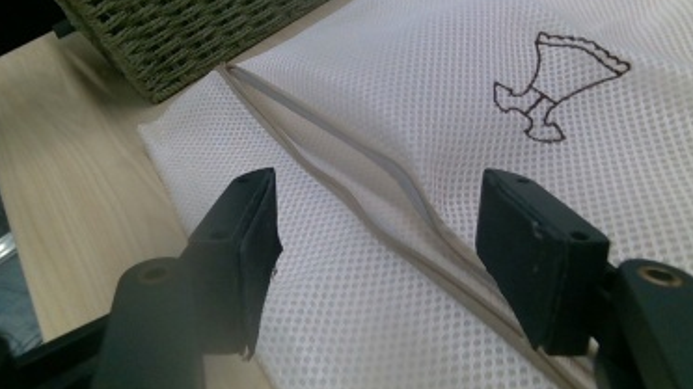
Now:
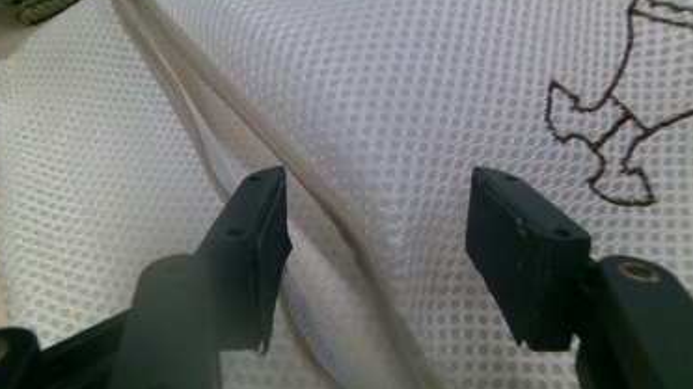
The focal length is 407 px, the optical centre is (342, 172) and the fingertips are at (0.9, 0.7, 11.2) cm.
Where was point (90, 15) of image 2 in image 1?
[210, 87]
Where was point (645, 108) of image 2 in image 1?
[552, 91]
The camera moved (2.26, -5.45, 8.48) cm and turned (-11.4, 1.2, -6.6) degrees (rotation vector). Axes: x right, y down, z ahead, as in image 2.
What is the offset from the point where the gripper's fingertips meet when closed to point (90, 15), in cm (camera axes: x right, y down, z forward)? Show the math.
In image 1: (210, 87)
Lens distortion: small
Corrected for the turn = (210, 87) rotated by (11.4, -1.2, 6.6) degrees = (207, -20)
Shift in x = 207 − 90 = 117 px
Pixels from centre = 207 − 342 = -135 px
Depth = (focal length × move right − pixels from centre × move ahead) ÷ shift = (407 × 2.26 − (-135) × 8.48) ÷ 117 = (919.82 − (-1144.8)) ÷ 117 = 2064.62 ÷ 117 = 17.6 cm
Right of the camera ≈ -11.0 cm
Down from the camera ≈ -6.9 cm
Offset = (right, down, depth) − fingertips = (-11.0, -6.9, 17.6) − (0.9, 0.7, 11.2) = (-11.9, -7.6, 6.4) cm
If I closed now, would that point be between the fingertips? no
